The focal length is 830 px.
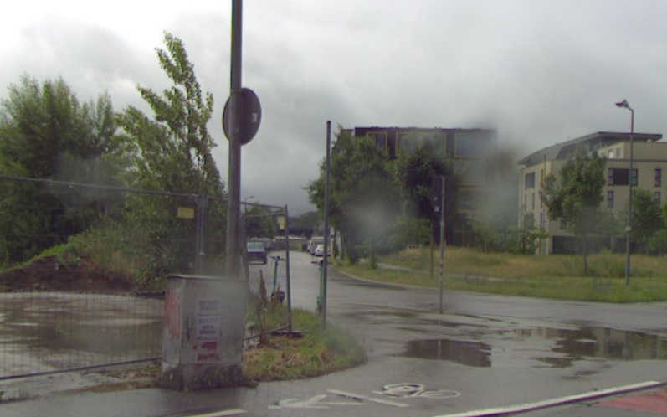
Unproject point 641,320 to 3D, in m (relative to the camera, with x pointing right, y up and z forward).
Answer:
(6.73, -2.39, 18.98)

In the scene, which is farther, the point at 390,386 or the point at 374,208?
the point at 374,208

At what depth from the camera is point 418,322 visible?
16.6 metres

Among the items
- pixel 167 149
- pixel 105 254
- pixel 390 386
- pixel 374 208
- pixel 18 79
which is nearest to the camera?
pixel 390 386

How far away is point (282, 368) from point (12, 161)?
102 feet

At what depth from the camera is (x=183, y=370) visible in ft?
25.7

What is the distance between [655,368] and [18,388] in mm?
7936

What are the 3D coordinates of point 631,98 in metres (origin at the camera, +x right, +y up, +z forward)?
(11.90, 4.23, 35.24)

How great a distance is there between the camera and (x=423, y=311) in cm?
1926

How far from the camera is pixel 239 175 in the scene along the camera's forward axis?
8.70 metres

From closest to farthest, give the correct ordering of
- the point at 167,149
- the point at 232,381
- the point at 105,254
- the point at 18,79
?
1. the point at 232,381
2. the point at 167,149
3. the point at 105,254
4. the point at 18,79

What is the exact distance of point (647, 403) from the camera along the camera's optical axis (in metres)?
8.52

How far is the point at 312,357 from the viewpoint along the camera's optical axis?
394 inches

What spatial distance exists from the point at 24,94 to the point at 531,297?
82.4 ft

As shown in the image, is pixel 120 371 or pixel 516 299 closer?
pixel 120 371

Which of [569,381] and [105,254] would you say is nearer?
[569,381]

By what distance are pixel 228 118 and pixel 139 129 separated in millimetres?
11159

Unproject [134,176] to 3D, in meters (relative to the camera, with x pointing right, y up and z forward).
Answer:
(-4.72, 0.74, 19.38)

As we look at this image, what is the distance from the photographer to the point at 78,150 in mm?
37550

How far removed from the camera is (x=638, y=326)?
57.0ft

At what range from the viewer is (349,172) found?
1856 inches

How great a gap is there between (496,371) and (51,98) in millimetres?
31507

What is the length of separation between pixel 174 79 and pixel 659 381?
45.9 ft
